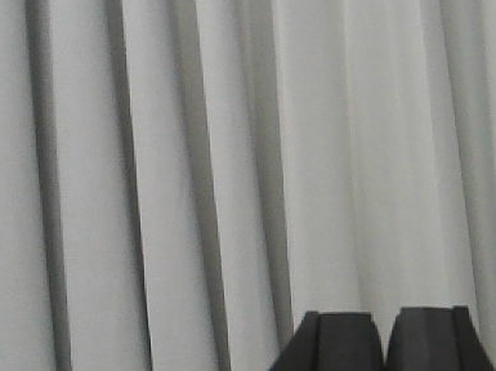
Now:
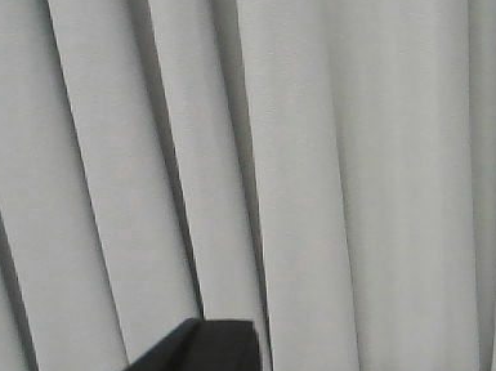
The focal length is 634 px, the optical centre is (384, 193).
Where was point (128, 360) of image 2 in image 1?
out of view
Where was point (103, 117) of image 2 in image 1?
[182, 337]
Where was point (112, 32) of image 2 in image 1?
[196, 269]
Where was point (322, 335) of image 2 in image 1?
out of view
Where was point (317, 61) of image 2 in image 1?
[356, 284]
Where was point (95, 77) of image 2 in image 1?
[180, 305]
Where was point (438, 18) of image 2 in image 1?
[452, 248]
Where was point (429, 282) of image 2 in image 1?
out of view
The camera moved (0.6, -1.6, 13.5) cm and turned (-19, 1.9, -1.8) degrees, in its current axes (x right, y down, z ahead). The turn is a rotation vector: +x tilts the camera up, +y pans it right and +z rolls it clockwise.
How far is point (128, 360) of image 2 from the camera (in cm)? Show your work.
In image 1: out of view, so can't triangulate
Depth ≈ 65.9 cm
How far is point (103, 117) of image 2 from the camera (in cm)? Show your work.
In image 1: (182, 337)
Lens distortion: small
With the camera's turn undone = (182, 337) rotated by (19, -1.9, 1.8) degrees = (161, 118)
Parallax in x = 161 − 103 = 58 px
Pixels from centre = 161 − 384 = -223 px
Depth = (focal length × move right − pixels from centre × move ahead) / parallax = (634 × 0.6 − (-223) × 13.5) / 58 = (380.4 − (-3010.5)) / 58 = 3390.9 / 58 = 58.5 cm
